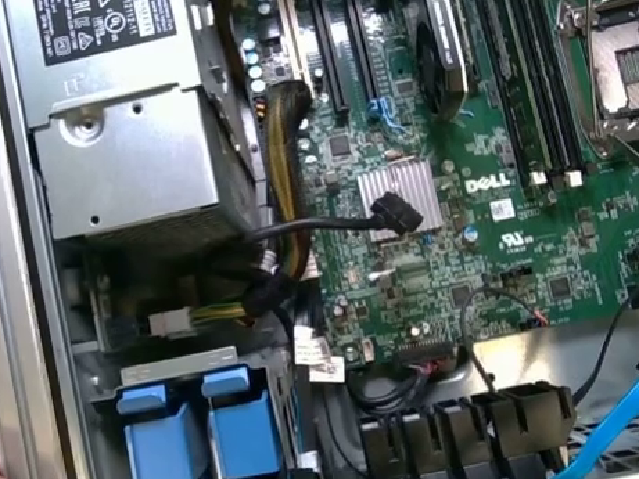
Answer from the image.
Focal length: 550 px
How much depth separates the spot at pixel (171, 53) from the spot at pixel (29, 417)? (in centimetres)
15.3

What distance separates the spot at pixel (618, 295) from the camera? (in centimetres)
34.0

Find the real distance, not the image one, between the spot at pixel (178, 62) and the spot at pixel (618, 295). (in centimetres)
28.9

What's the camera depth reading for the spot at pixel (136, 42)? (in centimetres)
20.2

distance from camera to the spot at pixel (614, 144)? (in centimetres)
34.3

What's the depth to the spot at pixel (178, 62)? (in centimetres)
20.1

